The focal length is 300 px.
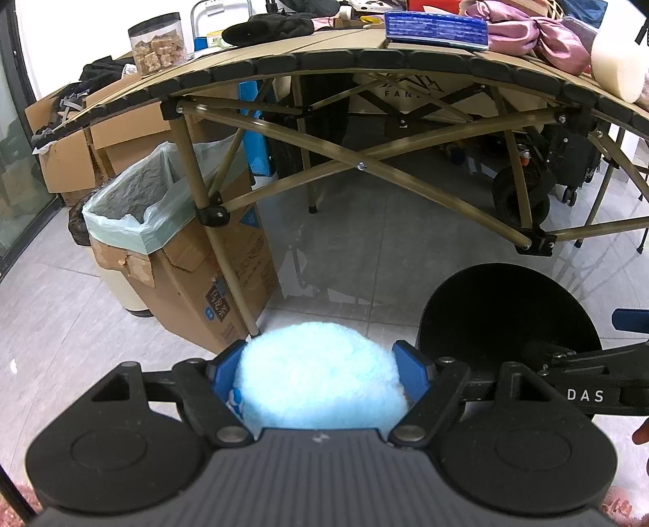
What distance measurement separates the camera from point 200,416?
2.49 inches

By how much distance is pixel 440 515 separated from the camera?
0.03 meters

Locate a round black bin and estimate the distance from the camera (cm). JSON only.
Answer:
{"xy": [506, 316], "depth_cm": 33.0}

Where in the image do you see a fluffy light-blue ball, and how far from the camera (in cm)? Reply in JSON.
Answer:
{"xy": [319, 384], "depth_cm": 10.0}

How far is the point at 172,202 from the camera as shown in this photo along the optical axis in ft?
1.08

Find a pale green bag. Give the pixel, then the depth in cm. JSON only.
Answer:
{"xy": [162, 214], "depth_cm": 31.9}

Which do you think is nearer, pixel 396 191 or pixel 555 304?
pixel 555 304

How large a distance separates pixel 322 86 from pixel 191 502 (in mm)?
740

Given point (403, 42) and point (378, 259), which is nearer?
point (403, 42)

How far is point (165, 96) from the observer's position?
0.17 meters

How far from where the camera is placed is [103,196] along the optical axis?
0.40 m

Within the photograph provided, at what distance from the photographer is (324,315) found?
604 mm

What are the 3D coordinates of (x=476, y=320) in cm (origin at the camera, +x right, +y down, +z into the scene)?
(19.5, 6.1, 34.6)

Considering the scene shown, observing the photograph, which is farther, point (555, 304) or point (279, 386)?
point (555, 304)

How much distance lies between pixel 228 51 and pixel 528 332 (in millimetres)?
517

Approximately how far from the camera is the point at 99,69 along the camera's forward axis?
2.003 feet

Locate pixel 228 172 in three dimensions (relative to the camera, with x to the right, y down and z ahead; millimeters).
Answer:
(-134, -142, 402)

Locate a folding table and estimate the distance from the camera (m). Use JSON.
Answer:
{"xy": [365, 65], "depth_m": 0.132}

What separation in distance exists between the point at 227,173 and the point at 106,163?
3.021 ft

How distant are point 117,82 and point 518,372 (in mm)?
1000

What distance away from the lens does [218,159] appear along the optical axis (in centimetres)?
39.0
